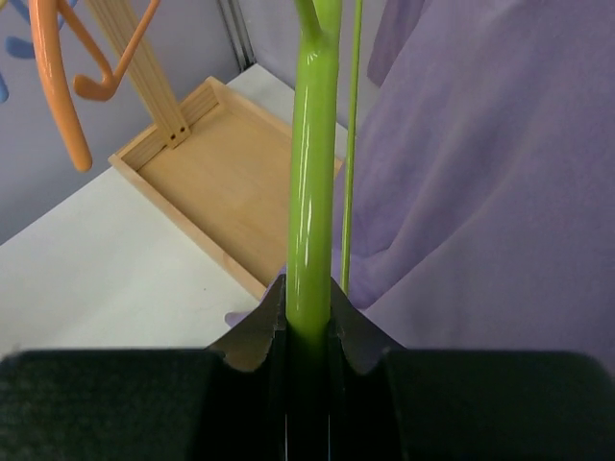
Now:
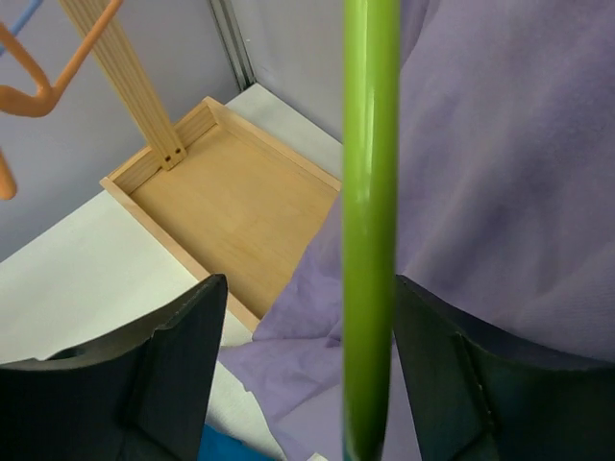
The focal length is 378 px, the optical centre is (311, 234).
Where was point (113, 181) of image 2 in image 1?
[121, 158]
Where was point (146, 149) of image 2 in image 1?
[152, 127]
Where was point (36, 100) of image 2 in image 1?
[103, 86]
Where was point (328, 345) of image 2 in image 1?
hidden
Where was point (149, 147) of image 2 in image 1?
[155, 125]
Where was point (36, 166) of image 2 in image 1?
[45, 143]
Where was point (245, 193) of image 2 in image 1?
[248, 171]
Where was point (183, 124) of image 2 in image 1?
[187, 103]
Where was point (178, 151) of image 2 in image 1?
[182, 129]
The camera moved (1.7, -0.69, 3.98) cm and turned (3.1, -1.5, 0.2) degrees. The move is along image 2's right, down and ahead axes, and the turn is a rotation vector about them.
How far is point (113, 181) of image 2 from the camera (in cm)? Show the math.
In image 1: (121, 158)
Lens distortion: small
Corrected for the turn = (121, 158) rotated by (-3.1, 1.5, -0.2) degrees = (135, 181)
Shift in x = 135 - 113 = 22 px
Pixels from centre = 135 - 311 = -176 px
Depth = (focal length * move right - pixels from centre * move ahead) / shift = (378 * 1.7 - (-176) * 3.98) / 22 = (642.6 - (-700.48)) / 22 = 1343.08 / 22 = 61.0 cm
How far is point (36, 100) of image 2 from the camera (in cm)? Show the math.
In image 1: (103, 86)
Lens distortion: small
Corrected for the turn = (103, 86) rotated by (-3.1, 1.5, -0.2) degrees = (119, 112)
Shift in x = 119 - 36 = 83 px
Pixels from centre = 119 - 311 = -192 px
Depth = (focal length * move right - pixels from centre * move ahead) / shift = (378 * 1.7 - (-192) * 3.98) / 83 = (642.6 - (-764.16)) / 83 = 1406.76 / 83 = 16.9 cm
